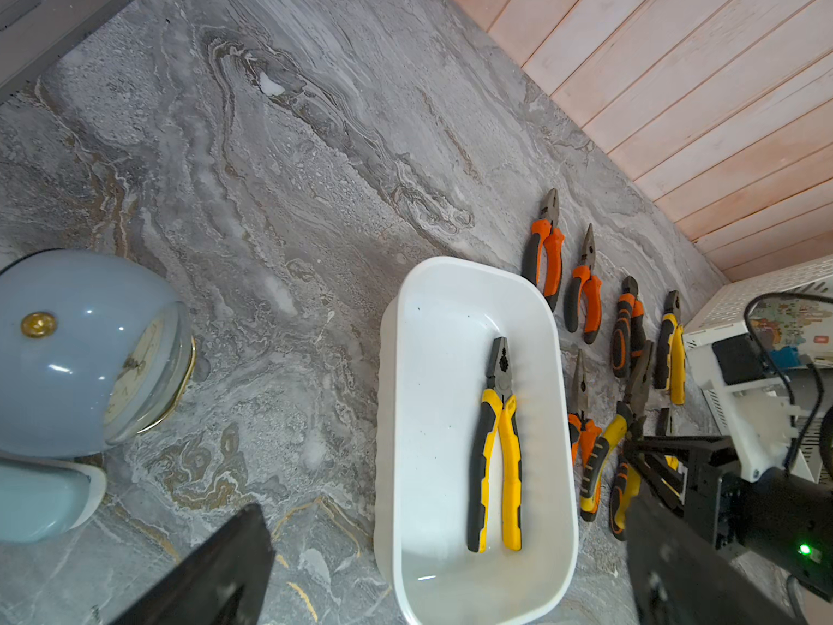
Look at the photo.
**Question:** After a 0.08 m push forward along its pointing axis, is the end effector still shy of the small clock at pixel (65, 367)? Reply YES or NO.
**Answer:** NO

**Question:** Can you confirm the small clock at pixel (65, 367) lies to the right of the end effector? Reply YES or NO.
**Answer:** NO

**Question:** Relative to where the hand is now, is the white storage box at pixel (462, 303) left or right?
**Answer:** right

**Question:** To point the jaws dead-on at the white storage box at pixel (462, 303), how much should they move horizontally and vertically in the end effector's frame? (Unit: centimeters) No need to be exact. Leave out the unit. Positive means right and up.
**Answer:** (1, -7)

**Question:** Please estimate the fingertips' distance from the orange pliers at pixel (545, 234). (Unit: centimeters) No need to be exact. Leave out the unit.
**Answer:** 38

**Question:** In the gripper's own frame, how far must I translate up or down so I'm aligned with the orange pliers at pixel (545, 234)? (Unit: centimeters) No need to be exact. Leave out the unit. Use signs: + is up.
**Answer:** -4

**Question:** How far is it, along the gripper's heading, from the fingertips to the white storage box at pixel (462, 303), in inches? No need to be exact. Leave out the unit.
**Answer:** 10

